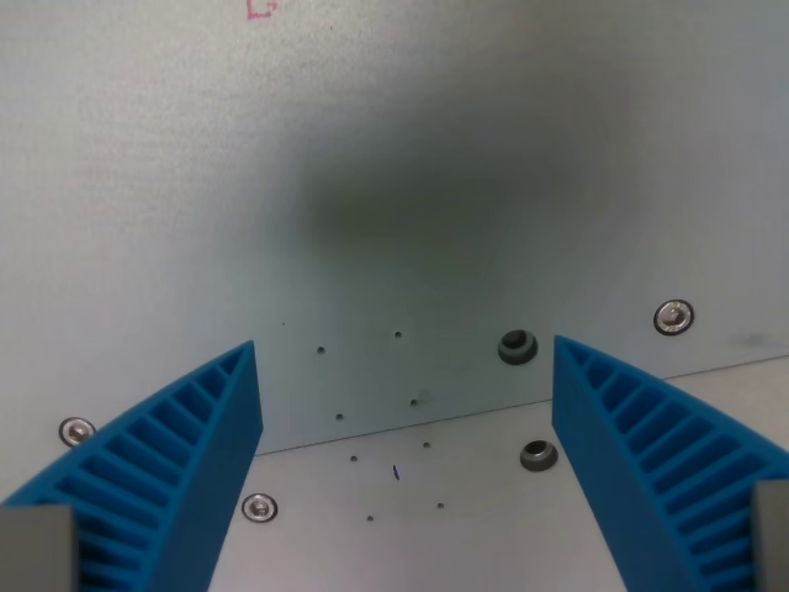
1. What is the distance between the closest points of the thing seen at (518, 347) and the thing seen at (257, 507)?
Around 136 millimeters.
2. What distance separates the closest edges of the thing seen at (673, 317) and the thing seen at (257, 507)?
Around 203 millimeters.
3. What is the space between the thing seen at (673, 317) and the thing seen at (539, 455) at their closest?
Around 75 millimeters.
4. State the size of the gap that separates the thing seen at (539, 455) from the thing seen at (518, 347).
Around 44 millimeters.
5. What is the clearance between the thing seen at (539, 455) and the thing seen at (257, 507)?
Around 124 millimeters.
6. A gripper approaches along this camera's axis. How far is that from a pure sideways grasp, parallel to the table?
Around 67 deg.
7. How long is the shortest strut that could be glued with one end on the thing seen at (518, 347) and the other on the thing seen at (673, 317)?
Around 53 millimeters.
